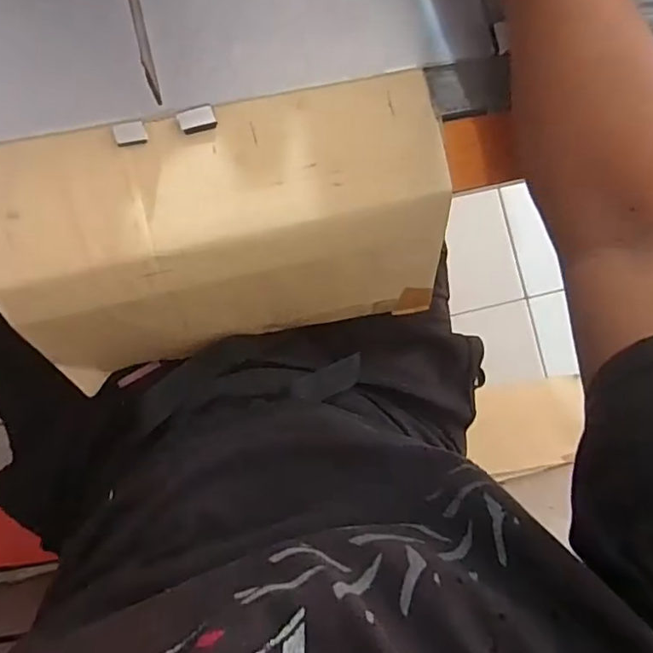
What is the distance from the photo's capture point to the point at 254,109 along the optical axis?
1.144ft

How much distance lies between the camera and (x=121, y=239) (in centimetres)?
34.3

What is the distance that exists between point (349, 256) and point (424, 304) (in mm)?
118

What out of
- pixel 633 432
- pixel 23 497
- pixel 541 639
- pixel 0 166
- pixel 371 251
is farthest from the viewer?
pixel 23 497

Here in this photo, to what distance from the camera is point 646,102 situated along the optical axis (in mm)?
289

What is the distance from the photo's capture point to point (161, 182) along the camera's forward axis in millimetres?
346

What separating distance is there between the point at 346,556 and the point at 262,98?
276 mm

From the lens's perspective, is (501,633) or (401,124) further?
(401,124)

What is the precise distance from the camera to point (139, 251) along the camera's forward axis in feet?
1.136

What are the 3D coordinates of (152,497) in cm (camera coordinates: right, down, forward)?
(-11.1, 10.5, 35.7)

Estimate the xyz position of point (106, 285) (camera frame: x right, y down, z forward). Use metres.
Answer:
(-0.143, -0.029, 0.354)

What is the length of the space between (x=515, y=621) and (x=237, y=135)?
300 millimetres

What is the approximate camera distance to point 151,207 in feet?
1.134

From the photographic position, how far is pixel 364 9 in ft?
1.175

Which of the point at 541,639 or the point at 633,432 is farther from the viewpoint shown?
the point at 633,432

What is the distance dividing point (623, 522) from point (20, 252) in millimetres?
354

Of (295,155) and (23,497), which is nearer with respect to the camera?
(295,155)

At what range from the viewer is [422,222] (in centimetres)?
39.4

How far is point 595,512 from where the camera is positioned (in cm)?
27.4

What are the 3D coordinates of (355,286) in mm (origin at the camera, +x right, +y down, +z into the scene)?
(23, -35, 439)

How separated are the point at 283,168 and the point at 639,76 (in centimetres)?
21.0

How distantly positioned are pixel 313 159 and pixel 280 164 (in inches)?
0.86

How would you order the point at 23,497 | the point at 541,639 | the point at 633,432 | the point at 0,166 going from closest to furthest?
the point at 541,639 < the point at 633,432 < the point at 0,166 < the point at 23,497
